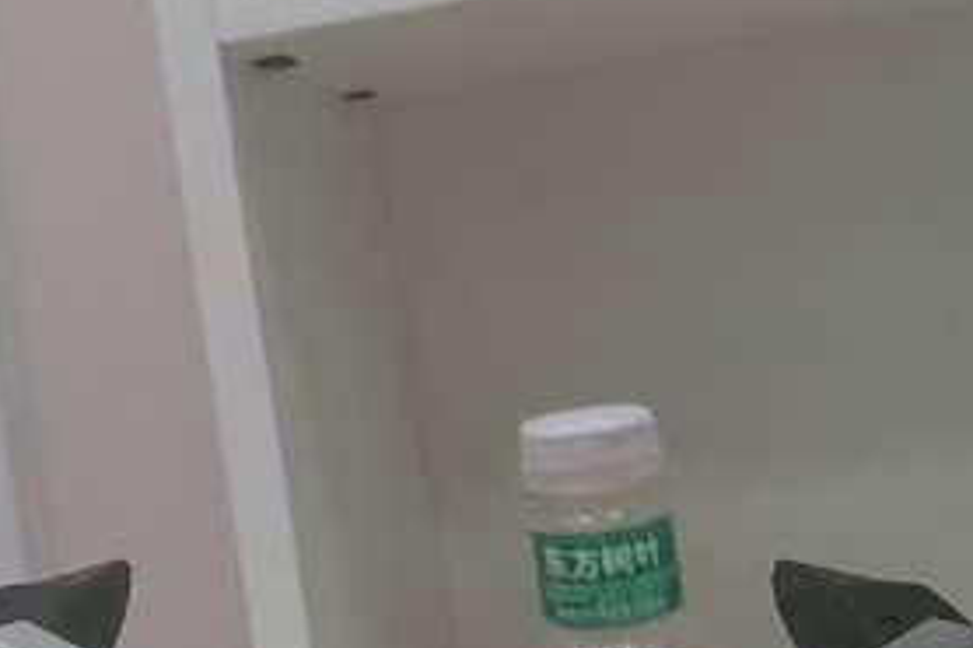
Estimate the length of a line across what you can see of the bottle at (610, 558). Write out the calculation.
Physical size ≈ 3.9 cm
Opposite edges: (538, 566), (677, 552)
Size in the image = √((677 - 538)² + (566 - 552)²) = 140 px
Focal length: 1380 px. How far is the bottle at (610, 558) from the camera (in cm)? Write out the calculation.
Depth = focal length × physical size / size in the image = 1380 × 3.9 / 140 = 38.4 cm
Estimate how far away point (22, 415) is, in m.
0.687
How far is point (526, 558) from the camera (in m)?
0.636
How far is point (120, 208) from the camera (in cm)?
67.4
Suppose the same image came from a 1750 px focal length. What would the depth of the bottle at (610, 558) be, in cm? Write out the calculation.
Depth = focal length × physical size / size in the image = 1750 × 3.9 / 140 = 48.8 cm
